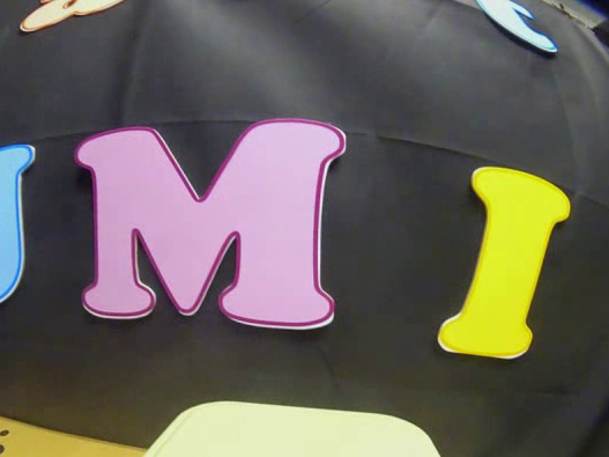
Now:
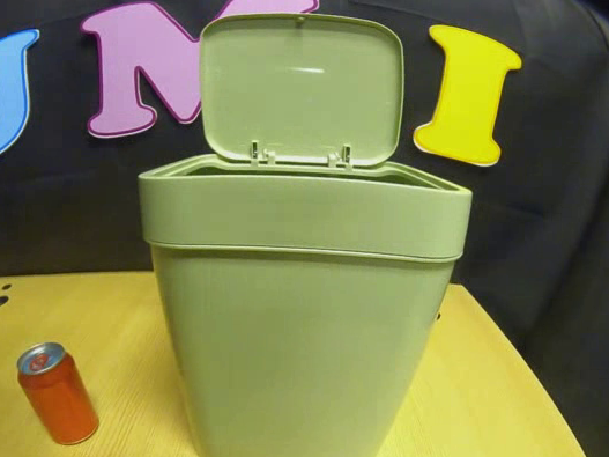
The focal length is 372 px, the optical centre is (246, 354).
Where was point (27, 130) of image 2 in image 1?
[22, 283]
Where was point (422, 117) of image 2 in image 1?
[451, 307]
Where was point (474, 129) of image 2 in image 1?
[508, 313]
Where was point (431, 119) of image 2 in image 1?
[461, 309]
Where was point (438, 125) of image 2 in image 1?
[468, 315]
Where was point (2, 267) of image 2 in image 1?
[1, 410]
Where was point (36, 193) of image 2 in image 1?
[33, 354]
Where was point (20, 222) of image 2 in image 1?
[18, 377]
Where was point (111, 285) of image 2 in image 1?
out of view
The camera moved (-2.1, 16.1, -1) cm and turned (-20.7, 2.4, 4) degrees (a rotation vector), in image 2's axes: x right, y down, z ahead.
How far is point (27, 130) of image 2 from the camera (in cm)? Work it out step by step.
In image 1: (22, 283)
Lens distortion: too large to triangulate
Depth ≈ 43.2 cm
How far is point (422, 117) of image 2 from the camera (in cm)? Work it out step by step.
In image 1: (451, 307)
Lens distortion: too large to triangulate
Depth ≈ 39.6 cm
